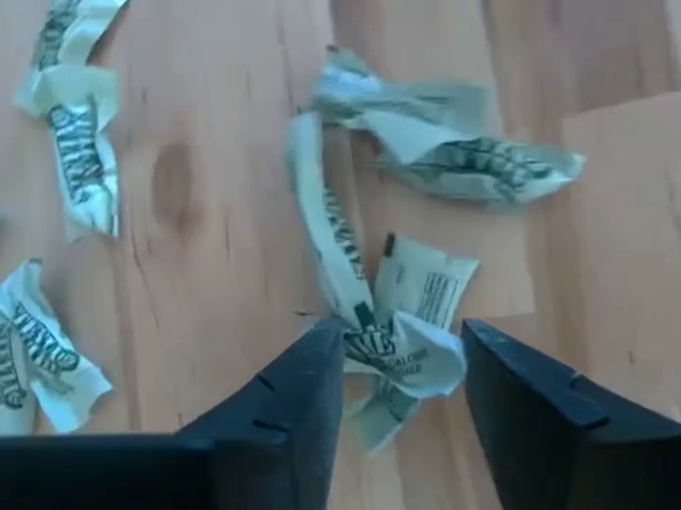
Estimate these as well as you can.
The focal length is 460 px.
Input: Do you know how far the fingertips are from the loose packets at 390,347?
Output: I'd put it at 0.4 centimetres.
